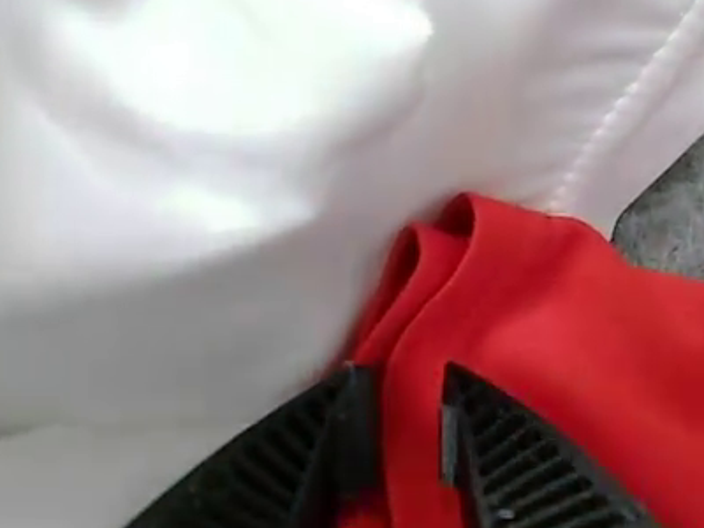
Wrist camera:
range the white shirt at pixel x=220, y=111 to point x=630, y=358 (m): 0.09
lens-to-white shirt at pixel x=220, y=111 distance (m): 0.07
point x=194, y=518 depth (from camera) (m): 0.09
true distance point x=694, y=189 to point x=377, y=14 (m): 0.12
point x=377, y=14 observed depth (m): 0.07
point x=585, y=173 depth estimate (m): 0.14
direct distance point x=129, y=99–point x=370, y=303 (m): 0.06
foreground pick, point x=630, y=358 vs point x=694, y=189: point x=630, y=358
